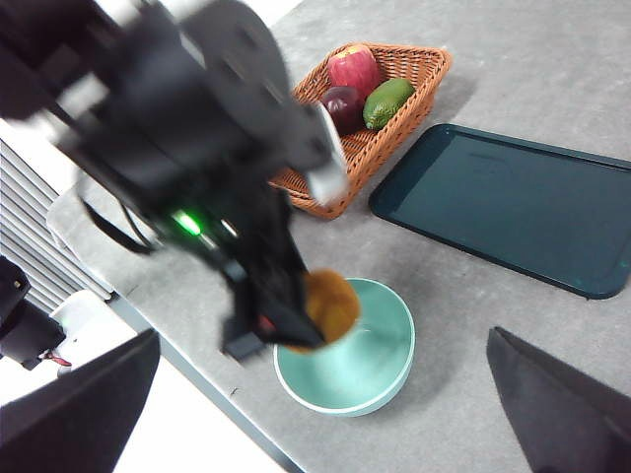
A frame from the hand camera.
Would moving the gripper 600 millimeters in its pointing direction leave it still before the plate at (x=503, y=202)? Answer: no
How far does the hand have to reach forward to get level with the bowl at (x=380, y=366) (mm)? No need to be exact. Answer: 219
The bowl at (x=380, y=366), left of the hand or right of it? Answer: right
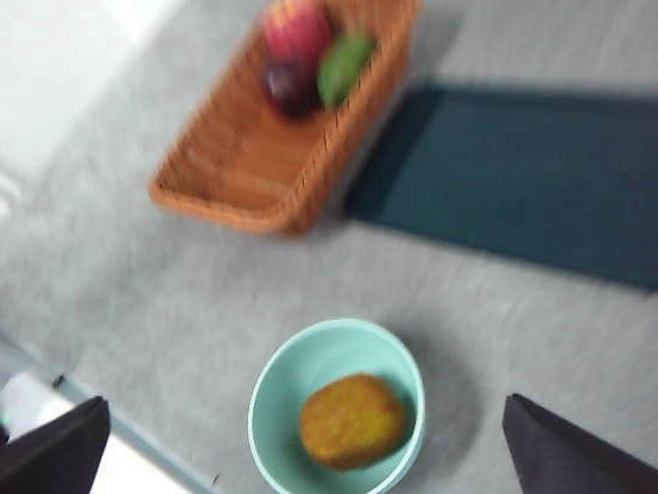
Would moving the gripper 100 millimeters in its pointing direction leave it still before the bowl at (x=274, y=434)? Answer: yes
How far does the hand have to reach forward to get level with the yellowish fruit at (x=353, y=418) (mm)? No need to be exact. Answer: 180
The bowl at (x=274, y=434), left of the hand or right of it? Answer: left
